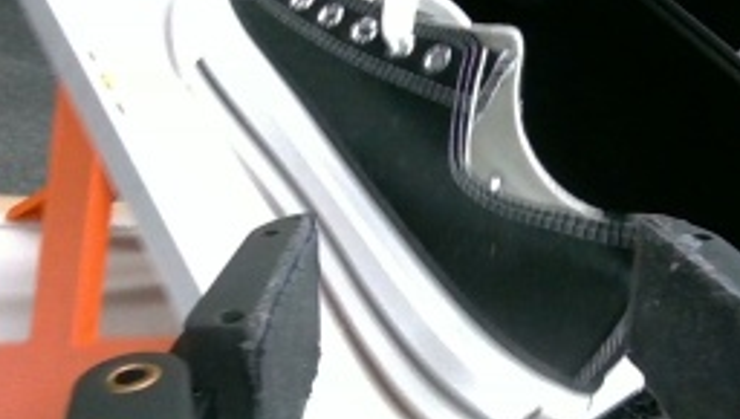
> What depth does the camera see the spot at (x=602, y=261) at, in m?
0.160 meters.
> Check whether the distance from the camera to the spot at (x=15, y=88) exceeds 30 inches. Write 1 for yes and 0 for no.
1
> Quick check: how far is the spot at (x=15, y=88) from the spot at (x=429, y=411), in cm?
164.0 centimeters.
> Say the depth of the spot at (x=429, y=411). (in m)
0.161 meters.
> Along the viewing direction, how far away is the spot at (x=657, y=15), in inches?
49.5 inches.
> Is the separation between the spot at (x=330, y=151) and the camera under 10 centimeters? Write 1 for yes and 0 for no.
0
